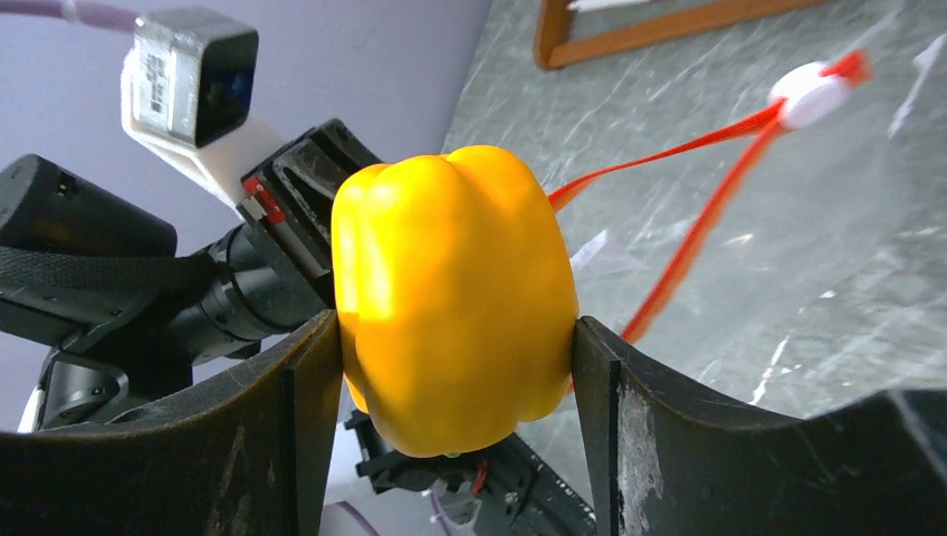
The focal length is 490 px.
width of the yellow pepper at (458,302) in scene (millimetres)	65
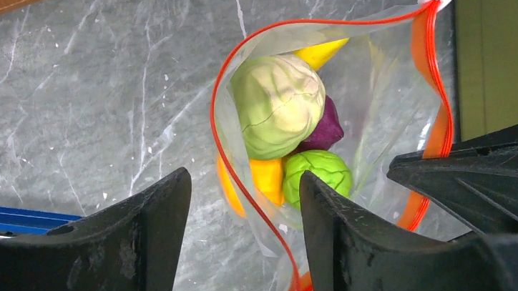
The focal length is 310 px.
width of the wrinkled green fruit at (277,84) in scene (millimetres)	72
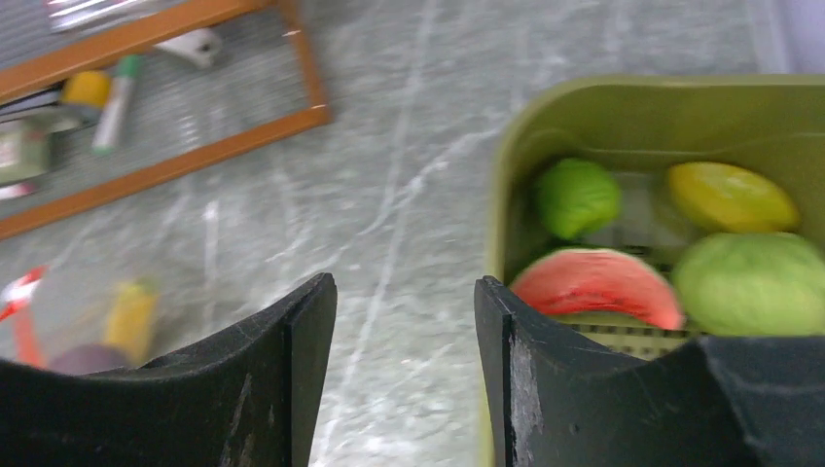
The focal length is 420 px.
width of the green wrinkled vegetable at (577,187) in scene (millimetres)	66
